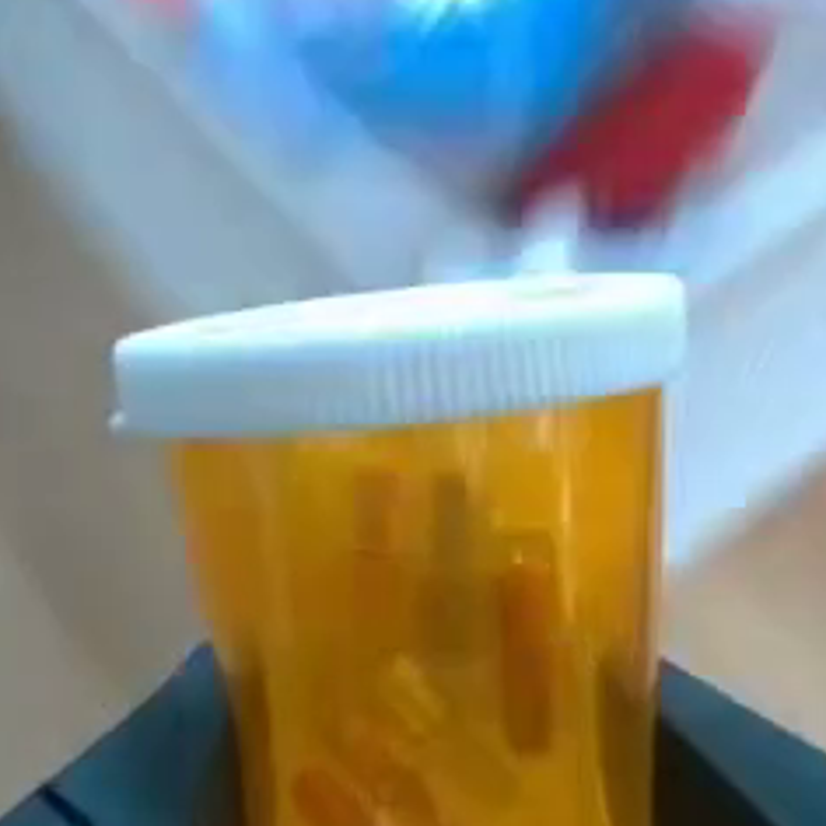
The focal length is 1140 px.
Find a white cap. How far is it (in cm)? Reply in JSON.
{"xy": [435, 351], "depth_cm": 7.6}
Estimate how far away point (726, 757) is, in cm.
8.0
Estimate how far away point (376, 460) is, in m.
0.078
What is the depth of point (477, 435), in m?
0.077
